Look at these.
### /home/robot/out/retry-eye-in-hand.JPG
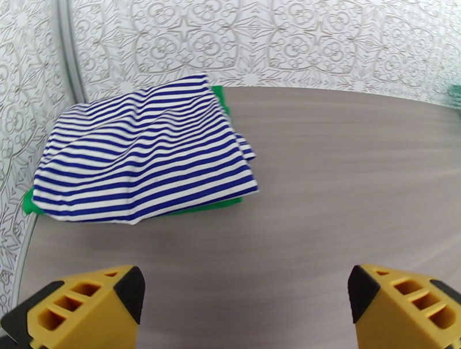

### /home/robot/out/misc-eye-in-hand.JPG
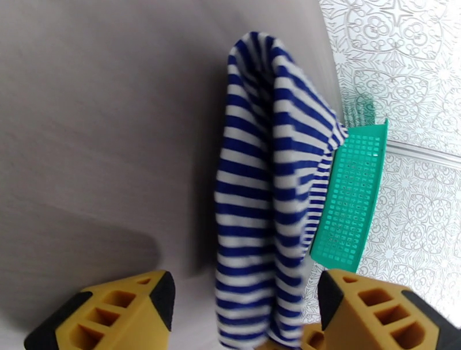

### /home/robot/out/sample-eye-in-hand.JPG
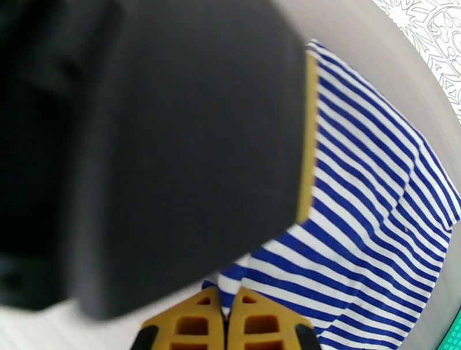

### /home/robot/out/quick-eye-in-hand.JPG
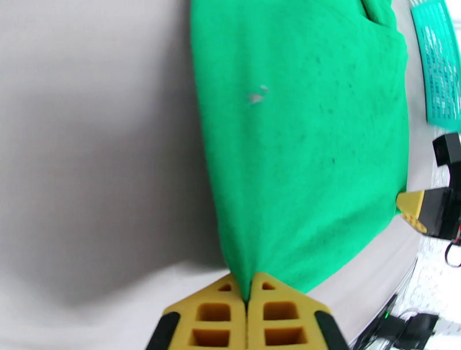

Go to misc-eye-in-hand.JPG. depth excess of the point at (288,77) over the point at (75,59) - 36 mm
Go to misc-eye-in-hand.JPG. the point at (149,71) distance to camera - 77 mm
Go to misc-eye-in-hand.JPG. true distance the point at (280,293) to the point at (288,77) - 93 mm
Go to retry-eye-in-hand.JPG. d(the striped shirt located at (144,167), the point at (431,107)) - 745 mm
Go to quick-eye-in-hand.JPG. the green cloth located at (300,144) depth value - 131 mm
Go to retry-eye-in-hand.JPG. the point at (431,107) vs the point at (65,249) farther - the point at (431,107)
